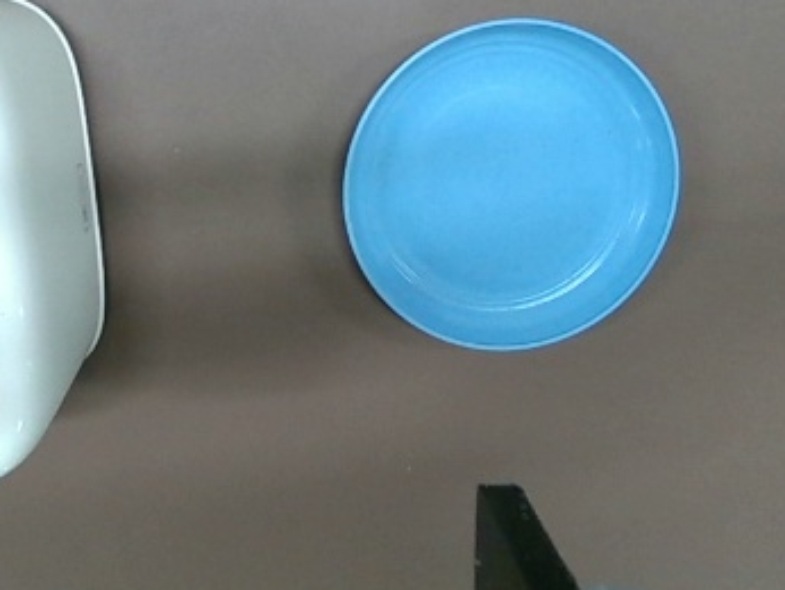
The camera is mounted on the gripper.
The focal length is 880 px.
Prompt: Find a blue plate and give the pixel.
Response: x=516, y=184

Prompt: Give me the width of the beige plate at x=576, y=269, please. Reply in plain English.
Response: I don't see any beige plate in this image.

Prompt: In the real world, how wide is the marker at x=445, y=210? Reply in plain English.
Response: This image doesn't seem to have a marker in it.

